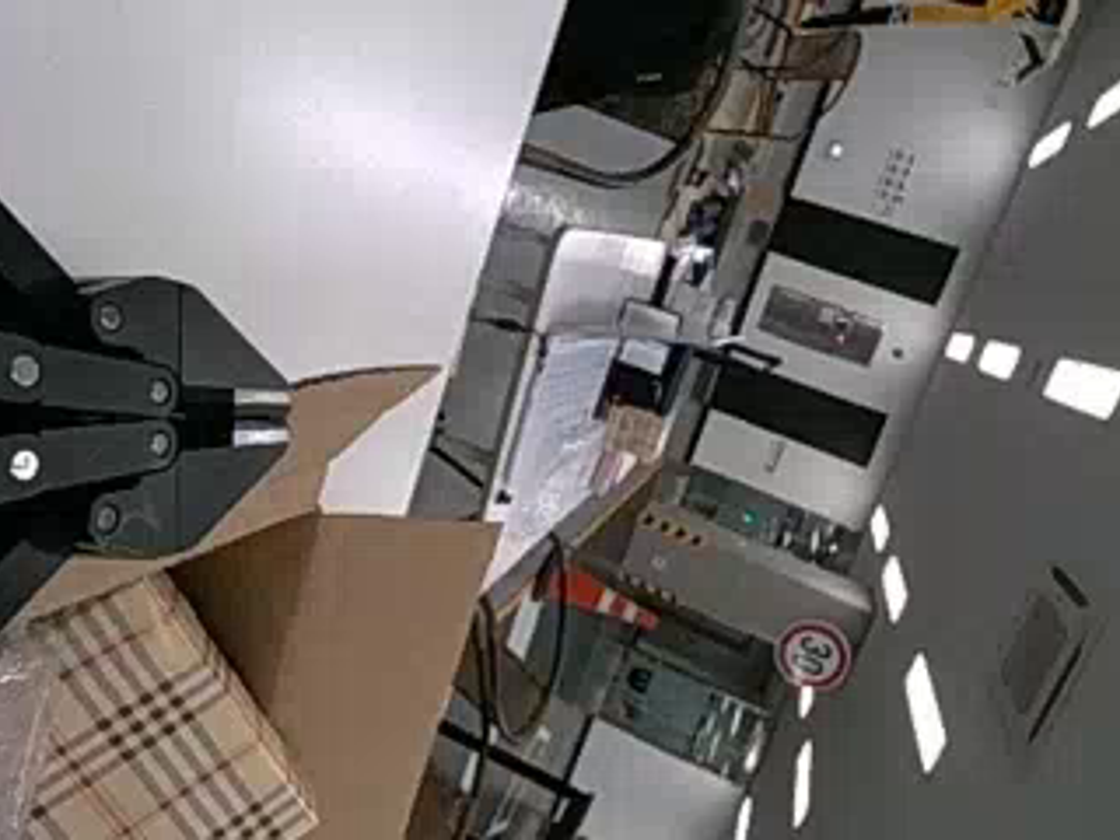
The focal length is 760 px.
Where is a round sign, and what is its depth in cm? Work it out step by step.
Position in the image: (817, 656)
Edges: (778, 654), (852, 654)
Size in the image = 852 − 778 = 74 px
Actual size ≈ 44.9 cm
Distance from the camera = focal length × actual size / size in the image = 760 × 44.9 / 74 = 461.1 cm
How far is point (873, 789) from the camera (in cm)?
551.1
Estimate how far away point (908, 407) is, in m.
9.595
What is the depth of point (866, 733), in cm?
618.9
